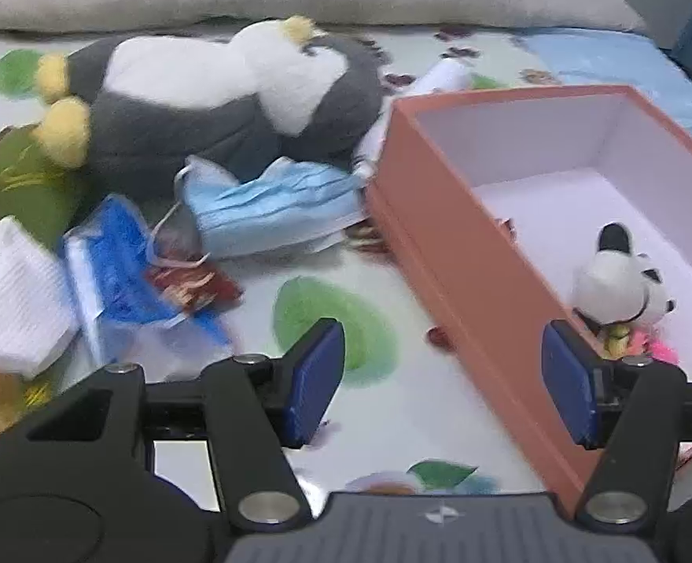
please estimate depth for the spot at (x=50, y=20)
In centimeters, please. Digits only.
59.0

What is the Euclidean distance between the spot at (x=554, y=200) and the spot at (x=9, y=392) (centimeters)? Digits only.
54.4

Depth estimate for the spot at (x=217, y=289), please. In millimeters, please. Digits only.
432

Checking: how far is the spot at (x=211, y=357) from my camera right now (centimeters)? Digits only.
39.2

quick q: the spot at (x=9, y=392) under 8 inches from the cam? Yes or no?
No

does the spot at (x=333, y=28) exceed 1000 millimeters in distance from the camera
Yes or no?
No

